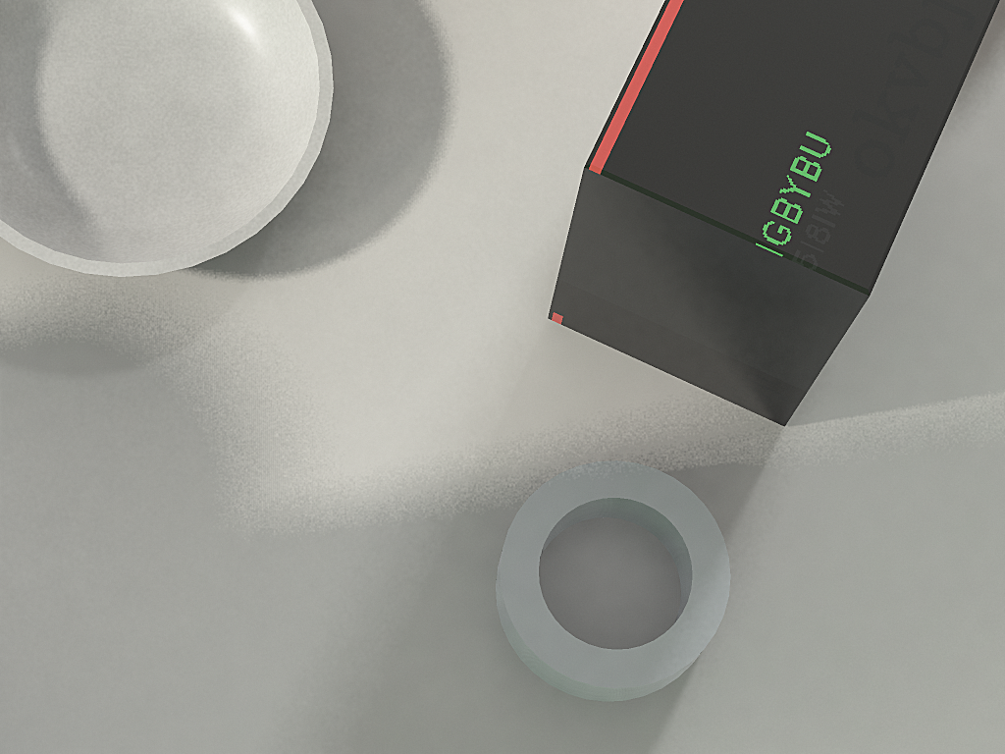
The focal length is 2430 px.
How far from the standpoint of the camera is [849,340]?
53.9cm

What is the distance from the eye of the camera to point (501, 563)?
0.502 metres

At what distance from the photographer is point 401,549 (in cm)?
52.1

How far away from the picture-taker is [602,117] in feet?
1.807

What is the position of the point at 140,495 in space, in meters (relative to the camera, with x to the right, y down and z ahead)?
(-0.078, 0.025, 0.521)

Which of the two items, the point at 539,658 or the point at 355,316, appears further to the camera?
the point at 355,316

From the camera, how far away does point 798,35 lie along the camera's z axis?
45.5 centimetres

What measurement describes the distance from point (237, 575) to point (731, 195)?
0.472 feet

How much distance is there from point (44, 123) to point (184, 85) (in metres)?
0.032

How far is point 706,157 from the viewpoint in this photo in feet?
1.466

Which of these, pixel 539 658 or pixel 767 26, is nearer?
pixel 767 26

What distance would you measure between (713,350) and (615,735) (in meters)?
0.084

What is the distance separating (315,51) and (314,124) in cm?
1.7

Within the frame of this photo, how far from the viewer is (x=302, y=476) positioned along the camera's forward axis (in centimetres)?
52.4

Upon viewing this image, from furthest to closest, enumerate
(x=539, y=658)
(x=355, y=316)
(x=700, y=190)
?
(x=355, y=316) → (x=539, y=658) → (x=700, y=190)

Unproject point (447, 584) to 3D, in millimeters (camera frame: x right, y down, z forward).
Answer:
(-12, 44, 519)

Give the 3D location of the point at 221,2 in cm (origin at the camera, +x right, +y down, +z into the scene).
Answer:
(-6.3, -8.4, 54.6)

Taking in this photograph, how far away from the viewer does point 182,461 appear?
0.524 meters

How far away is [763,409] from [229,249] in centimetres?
12.0

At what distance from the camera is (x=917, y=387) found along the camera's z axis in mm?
537

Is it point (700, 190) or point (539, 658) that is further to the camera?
point (539, 658)

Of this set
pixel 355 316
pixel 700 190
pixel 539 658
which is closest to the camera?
pixel 700 190

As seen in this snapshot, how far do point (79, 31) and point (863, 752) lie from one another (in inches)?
9.23
